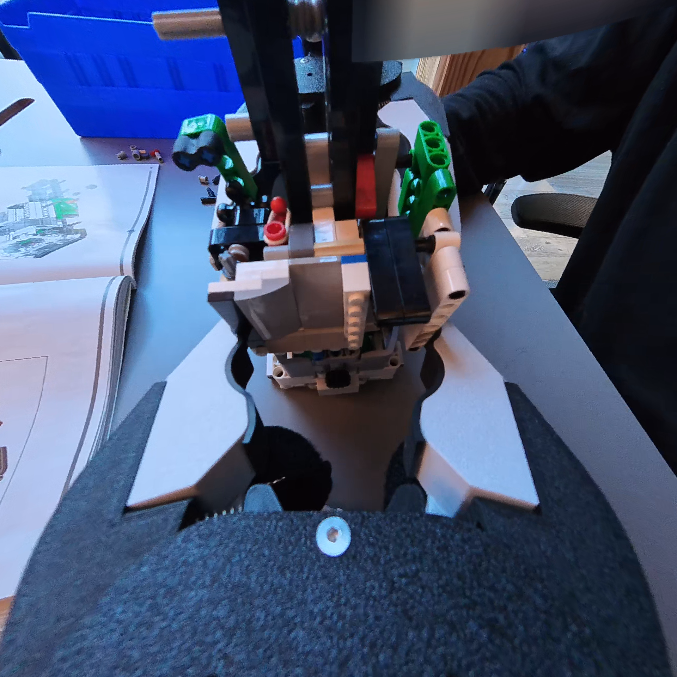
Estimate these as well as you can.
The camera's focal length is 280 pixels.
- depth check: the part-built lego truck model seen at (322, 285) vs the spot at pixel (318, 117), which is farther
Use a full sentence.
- Of the part-built lego truck model seen at (322, 285) and the spot at pixel (318, 117), the one with the larger depth is the spot at pixel (318, 117).
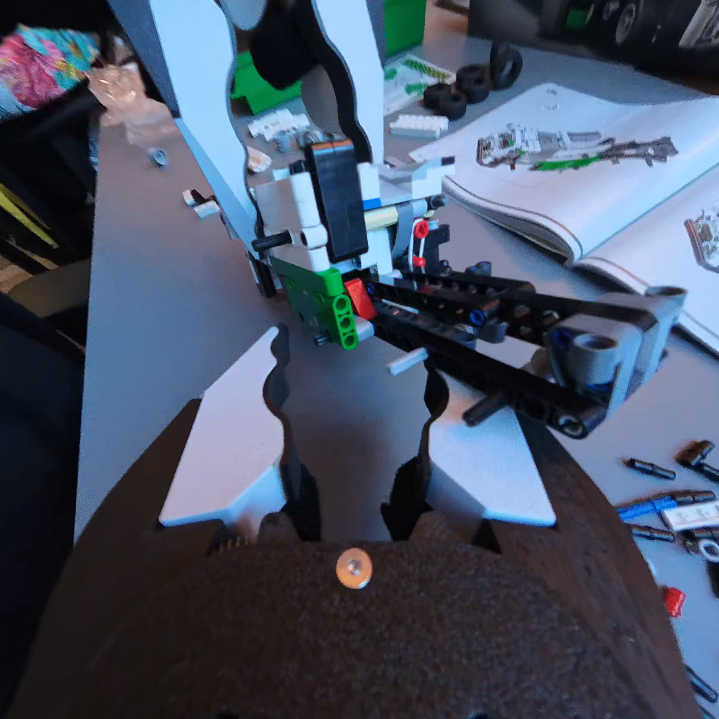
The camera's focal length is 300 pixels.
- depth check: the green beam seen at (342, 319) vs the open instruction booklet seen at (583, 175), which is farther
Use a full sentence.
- Of the green beam seen at (342, 319) and the open instruction booklet seen at (583, 175), the one with the larger depth is the open instruction booklet.
